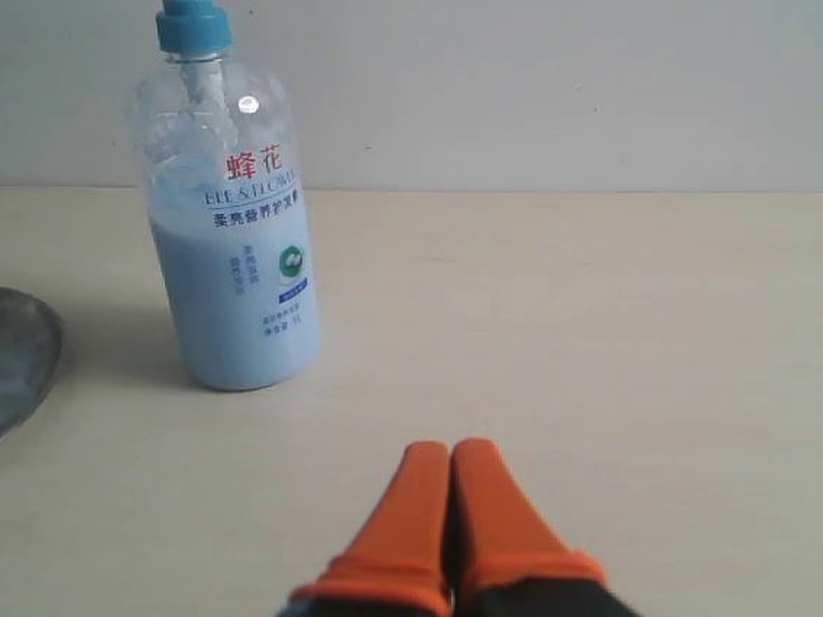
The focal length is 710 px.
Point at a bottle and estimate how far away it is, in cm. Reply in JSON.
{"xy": [239, 224], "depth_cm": 37.4}
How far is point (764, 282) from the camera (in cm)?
52.8
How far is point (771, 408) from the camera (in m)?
0.409
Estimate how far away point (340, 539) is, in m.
0.335
